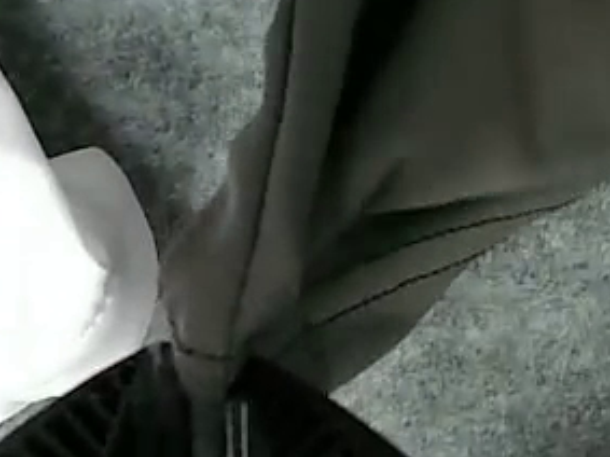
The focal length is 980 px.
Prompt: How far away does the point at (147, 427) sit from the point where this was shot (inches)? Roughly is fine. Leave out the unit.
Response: 5

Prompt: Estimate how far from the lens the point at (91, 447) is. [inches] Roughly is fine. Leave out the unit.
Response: 4

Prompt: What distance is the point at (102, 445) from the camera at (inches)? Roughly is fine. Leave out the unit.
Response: 4

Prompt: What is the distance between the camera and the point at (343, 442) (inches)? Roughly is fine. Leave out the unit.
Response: 4

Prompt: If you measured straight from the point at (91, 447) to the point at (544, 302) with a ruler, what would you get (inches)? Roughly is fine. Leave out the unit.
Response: 5

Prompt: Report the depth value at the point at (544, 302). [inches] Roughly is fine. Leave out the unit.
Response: 9

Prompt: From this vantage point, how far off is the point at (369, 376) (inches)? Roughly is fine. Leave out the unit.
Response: 9

